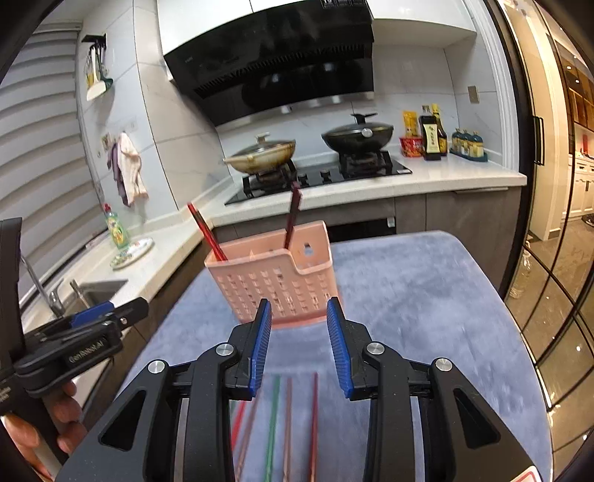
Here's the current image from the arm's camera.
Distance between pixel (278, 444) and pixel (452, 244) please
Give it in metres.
0.502 metres
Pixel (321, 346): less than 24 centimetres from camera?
no
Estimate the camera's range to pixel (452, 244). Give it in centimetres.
43.6 centimetres
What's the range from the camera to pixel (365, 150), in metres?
0.844 metres
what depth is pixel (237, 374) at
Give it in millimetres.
69 millimetres
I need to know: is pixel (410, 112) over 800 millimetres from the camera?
yes
